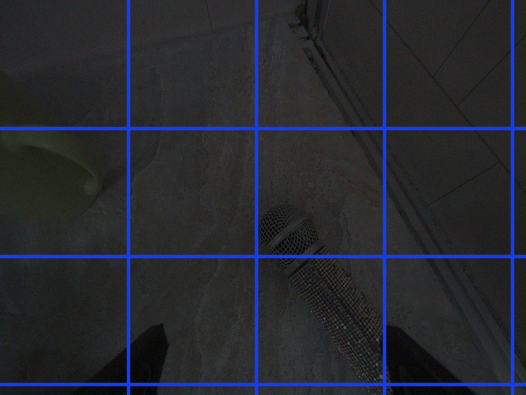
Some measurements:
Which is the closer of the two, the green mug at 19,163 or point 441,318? the green mug at 19,163
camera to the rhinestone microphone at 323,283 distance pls 5.8 inches
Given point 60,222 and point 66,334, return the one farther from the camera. point 60,222
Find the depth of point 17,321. 7.3 inches
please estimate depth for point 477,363 6.4 inches
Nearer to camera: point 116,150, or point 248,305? point 248,305
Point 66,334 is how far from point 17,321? 1.7 inches
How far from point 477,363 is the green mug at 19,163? 14.1 inches
